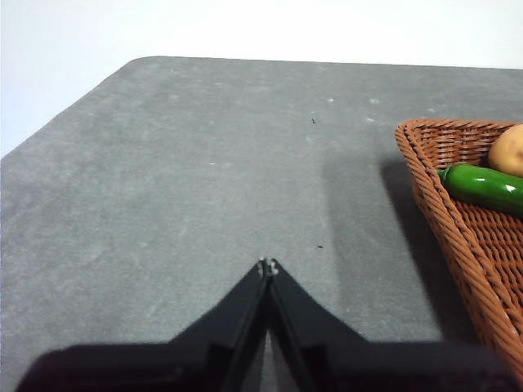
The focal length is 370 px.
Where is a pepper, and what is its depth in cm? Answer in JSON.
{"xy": [489, 188], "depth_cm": 30.9}
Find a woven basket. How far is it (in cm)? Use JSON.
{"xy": [445, 144], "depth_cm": 35.9}
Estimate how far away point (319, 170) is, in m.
0.399
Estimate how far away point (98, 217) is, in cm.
32.8
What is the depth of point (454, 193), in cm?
32.6
